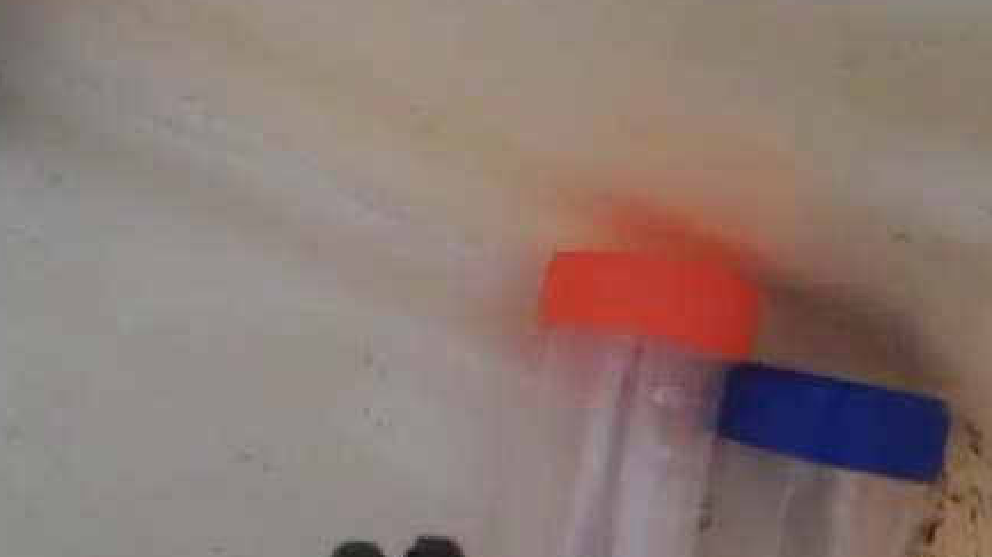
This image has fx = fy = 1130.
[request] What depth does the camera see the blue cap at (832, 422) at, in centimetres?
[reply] 17.5 centimetres
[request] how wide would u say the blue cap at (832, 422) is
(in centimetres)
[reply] 1.4 centimetres
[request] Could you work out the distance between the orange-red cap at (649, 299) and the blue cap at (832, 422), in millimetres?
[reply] 34 millimetres
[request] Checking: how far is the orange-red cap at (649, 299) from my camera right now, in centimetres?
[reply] 17.8 centimetres
